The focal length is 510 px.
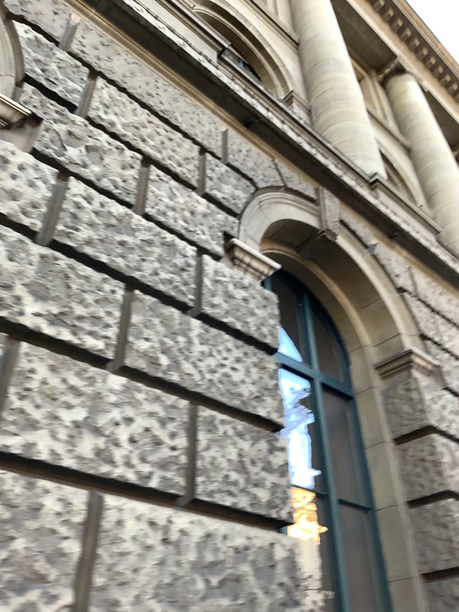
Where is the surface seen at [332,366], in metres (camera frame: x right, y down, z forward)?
(0.98, 0.63, 4.86)

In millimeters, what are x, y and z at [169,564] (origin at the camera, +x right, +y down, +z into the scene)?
(-229, 1031, 1998)

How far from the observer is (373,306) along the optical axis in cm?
487

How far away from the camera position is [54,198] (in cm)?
255

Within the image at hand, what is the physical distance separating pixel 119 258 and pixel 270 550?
1599mm

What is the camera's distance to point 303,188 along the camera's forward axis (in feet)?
15.5

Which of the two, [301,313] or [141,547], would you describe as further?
[301,313]

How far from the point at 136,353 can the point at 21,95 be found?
1519mm

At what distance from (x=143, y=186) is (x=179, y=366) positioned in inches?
45.6

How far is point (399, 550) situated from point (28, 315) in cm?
315

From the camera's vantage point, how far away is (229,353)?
2.89 metres

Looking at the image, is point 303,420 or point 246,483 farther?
point 303,420

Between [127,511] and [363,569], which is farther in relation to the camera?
[363,569]

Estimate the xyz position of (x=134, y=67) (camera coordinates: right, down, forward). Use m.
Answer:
(-0.68, -1.67, 3.68)

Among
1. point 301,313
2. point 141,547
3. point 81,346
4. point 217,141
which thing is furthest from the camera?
point 301,313

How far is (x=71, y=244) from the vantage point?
246 cm

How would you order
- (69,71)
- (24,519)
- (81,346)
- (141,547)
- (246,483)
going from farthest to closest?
(69,71) > (246,483) > (81,346) > (141,547) > (24,519)

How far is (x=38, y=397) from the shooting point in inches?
77.7

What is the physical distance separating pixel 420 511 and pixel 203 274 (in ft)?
7.97

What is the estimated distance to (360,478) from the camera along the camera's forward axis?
4488mm

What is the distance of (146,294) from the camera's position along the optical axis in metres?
2.67

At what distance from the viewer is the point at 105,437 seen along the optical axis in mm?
2080

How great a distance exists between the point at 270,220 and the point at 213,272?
1.27m
